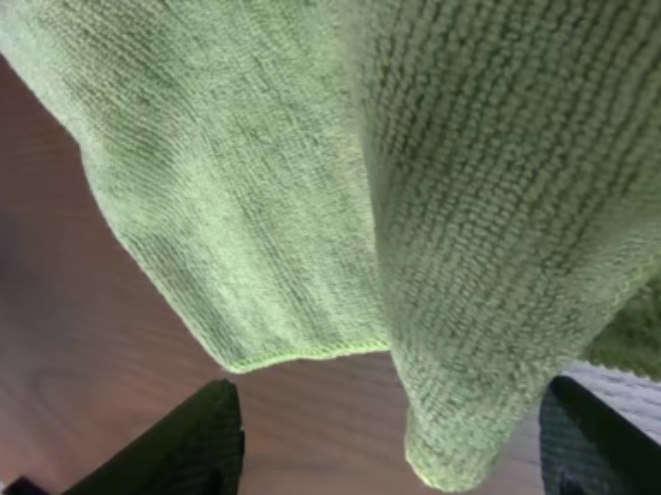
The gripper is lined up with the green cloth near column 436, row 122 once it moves 7 mm right and 51 mm up.
